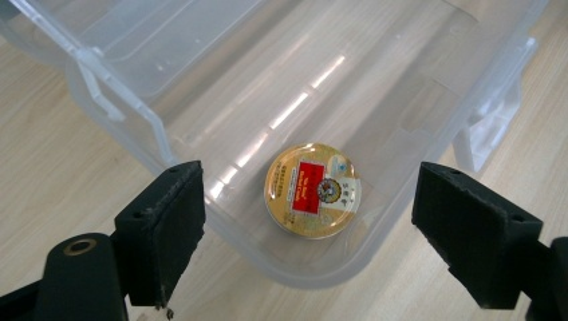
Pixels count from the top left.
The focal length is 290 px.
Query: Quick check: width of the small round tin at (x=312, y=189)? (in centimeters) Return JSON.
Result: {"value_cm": 6.7}
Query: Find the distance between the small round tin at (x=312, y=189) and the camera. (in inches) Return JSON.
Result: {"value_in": 8.2}
